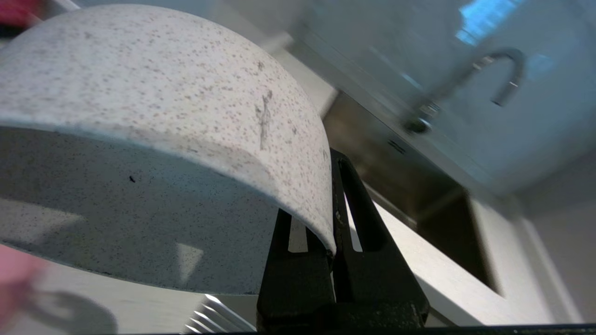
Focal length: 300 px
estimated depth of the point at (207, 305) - 27.8 cm
